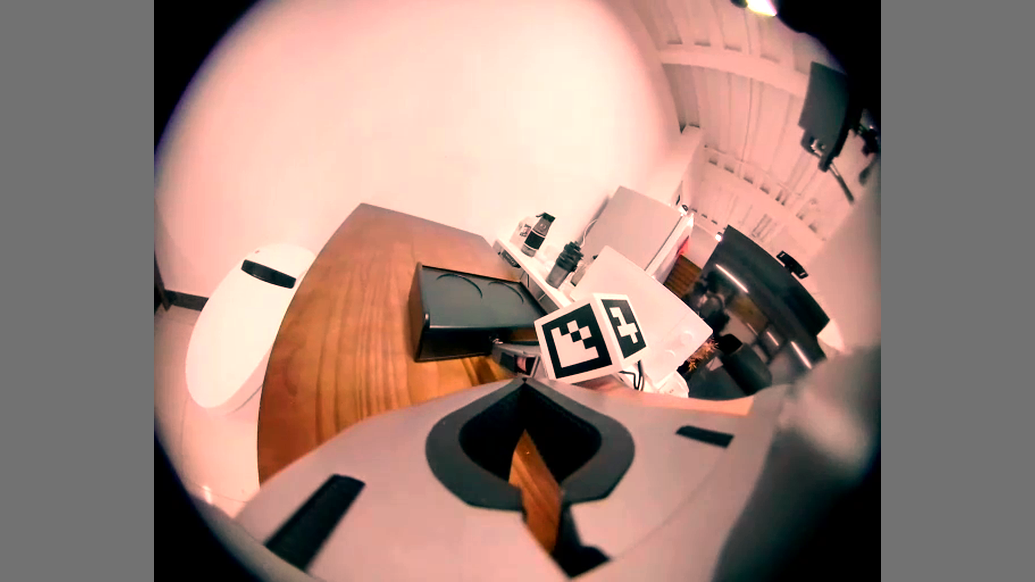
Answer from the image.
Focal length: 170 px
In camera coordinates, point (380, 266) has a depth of 31 cm.
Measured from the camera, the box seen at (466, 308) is 25 cm away.
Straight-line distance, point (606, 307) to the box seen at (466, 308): 19 cm.
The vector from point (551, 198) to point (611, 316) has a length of 98 cm.
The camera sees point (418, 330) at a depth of 20 cm.
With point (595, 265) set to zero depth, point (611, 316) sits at -46 cm.
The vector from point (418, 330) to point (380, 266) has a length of 23 cm.
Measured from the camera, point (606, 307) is 14 cm away.
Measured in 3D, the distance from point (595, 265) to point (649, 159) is 139 cm.
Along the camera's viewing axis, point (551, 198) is 92 cm out.
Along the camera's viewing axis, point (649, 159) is 103 cm out.
